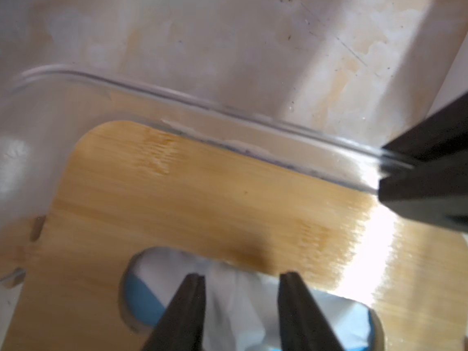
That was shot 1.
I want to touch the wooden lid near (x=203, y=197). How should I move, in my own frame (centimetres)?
Left 1.3 cm, up 2.3 cm, forward 1.8 cm
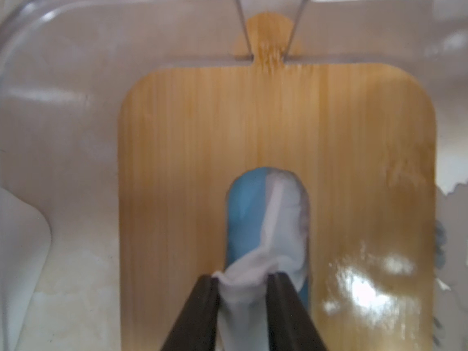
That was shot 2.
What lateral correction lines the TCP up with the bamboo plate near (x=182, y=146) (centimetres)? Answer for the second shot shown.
Left 2.0 cm
